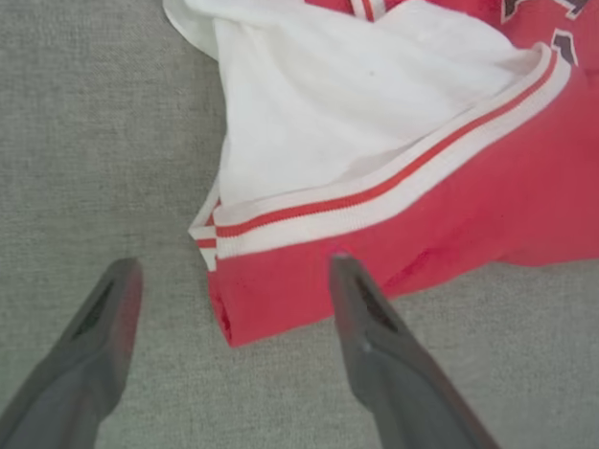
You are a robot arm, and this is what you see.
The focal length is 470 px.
At what distance from the camera does the spot at x=555, y=204 appear? Give it in centimetres. Digits only.
20.9
how much further back is the spot at x=596, y=346 compared to the spot at x=395, y=441
Give it in centimetres. Digits only.
16.7
what depth is the spot at x=57, y=309 at
Give it in centimetres. Digits only.
16.6
is the spot at x=228, y=12 behind the spot at x=401, y=389 depth-wise
Yes.
Find the distance between the spot at x=278, y=190 and the camera. Give it in centimetres. Digits only.
16.5
Please estimate how far the spot at x=596, y=346 lies from the spot at x=278, y=190. Give it in centimetres. Digits only.
17.7
